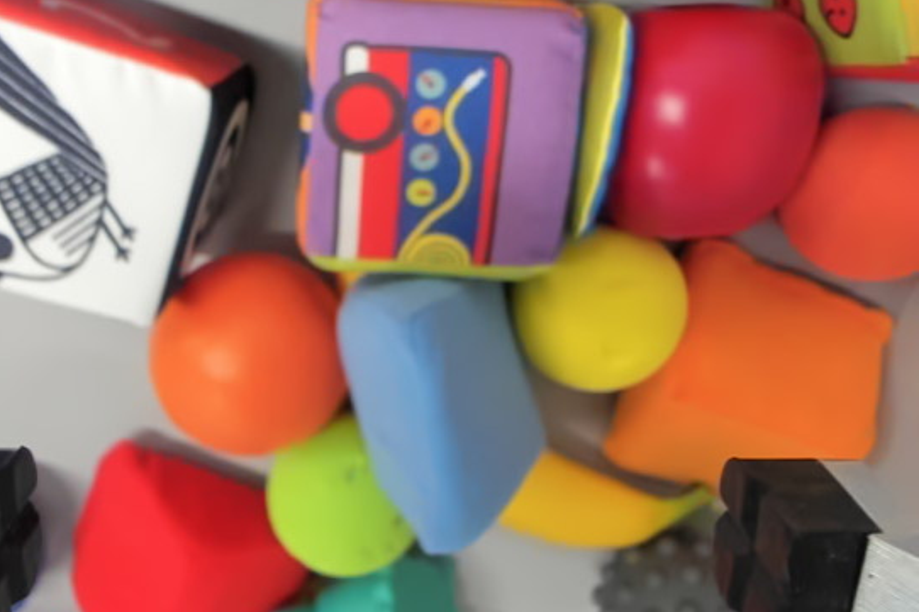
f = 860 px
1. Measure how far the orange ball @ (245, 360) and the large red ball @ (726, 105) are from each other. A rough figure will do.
17 centimetres
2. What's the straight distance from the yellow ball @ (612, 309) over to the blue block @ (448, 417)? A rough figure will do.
8 centimetres
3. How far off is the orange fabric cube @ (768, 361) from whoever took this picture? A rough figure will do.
31 centimetres
